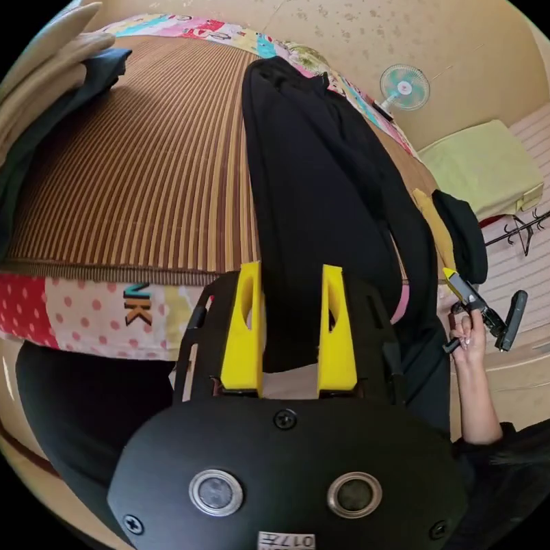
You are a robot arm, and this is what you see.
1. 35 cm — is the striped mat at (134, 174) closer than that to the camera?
Yes
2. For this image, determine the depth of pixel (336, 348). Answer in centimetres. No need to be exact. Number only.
7
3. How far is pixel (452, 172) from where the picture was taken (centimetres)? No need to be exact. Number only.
117
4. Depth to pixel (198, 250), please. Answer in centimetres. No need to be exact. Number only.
16
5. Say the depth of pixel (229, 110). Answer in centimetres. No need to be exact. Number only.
24
